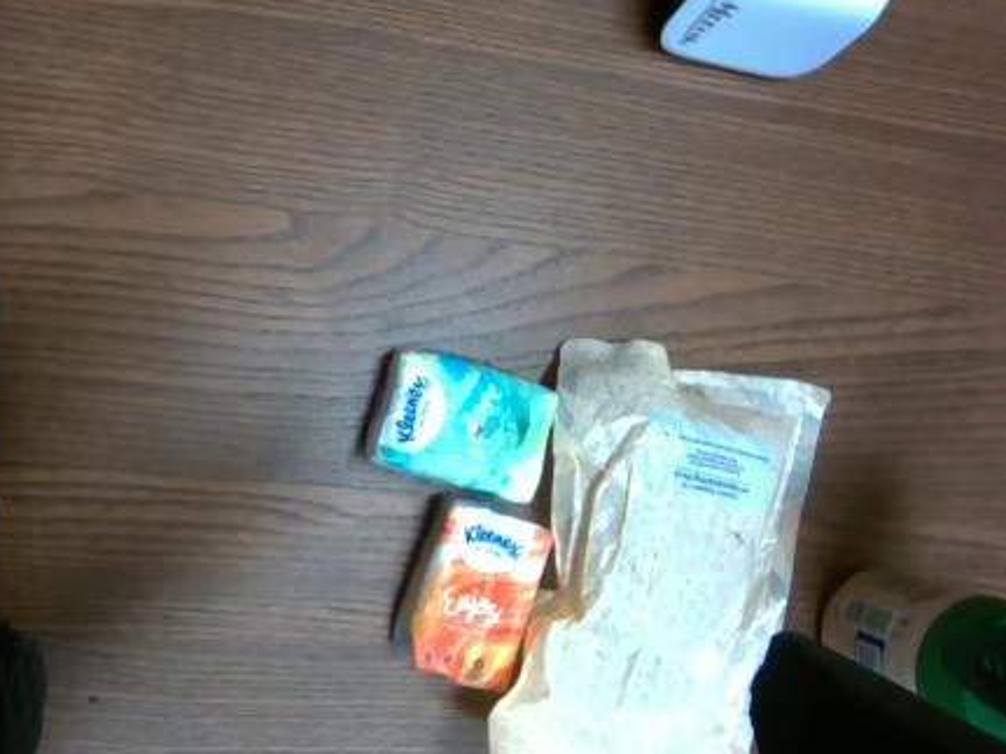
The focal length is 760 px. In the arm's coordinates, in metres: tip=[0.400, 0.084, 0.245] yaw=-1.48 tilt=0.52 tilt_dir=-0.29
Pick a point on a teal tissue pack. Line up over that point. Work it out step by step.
Teal tissue pack: pixel (463, 421)
Going straight down, the gripper lands at: (273, 482)
Error right in the picture ~ 0.078 m
Error up in the picture ~ 0.029 m
Picture right, in the arm's axes = (cos(yaw), sin(yaw)) = (cos(-1.48), sin(-1.48)) = (0.091, -0.996)
Picture up, in the arm's axes = (-sin(yaw), cos(yaw)) = (0.996, 0.091)
Move = error right * picture right + error up * picture up = 0.078 * (0.091, -0.996) + 0.029 * (0.996, 0.091) = (0.036, -0.075) m
Goal = tip + move = (0.400, 0.084) + (0.036, -0.075) = (0.436, 0.009) m
Distance to move = sqrt(0.036**2 + (-0.075)**2) = 0.083 m
Lined up before moving (within 0.02 m)? 0.083 >= 0.02, so no
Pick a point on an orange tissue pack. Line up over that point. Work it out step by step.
Orange tissue pack: pixel (472, 589)
Going straight down, the gripper lands at: (273, 482)
Error right in the picture ~ 0.085 m
Error up in the picture ~ -0.045 m
Picture right, in the arm's axes = (cos(yaw), sin(yaw)) = (cos(-1.48), sin(-1.48)) = (0.091, -0.996)
Picture up, in the arm's axes = (-sin(yaw), cos(yaw)) = (0.996, 0.091)
Move = error right * picture right + error up * picture up = 0.085 * (0.091, -0.996) + (-0.045) * (0.996, 0.091) = (-0.037, -0.089) m
Goal = tip + move = (0.400, 0.084) + (-0.037, -0.089) = (0.363, -0.005) m
Distance to move = sqrt((-0.037)**2 + (-0.089)**2) = 0.096 m
Lined up before moving (within 0.02 m)? 0.096 >= 0.02, so no
